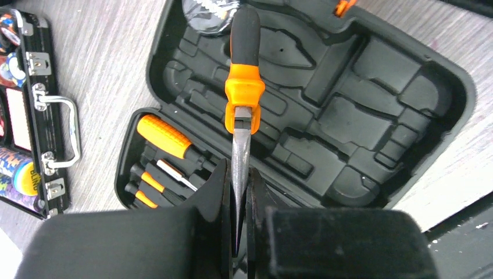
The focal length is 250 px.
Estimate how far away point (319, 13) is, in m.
0.181
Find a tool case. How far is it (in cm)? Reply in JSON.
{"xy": [31, 100], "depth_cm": 32.2}
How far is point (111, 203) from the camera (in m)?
0.373
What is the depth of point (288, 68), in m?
0.217
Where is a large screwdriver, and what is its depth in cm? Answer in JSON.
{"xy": [245, 85], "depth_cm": 12.6}
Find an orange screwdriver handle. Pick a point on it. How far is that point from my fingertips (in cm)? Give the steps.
Where the fingertips would meet: pixel (241, 171), depth ≈ 14.9 cm
Orange screwdriver handle: pixel (156, 131), depth ≈ 26.3 cm
Forward = object depth - fingertip depth = 26.3 - 14.9 = 11.4 cm
Right of the fingertips ≈ -9.1 cm
Down from the fingertips ≈ -2.8 cm
Straight-line distance = √(forward² + right² + down²) = √(11.4² + (-9.1)² + (-2.8)²) = 14.9 cm
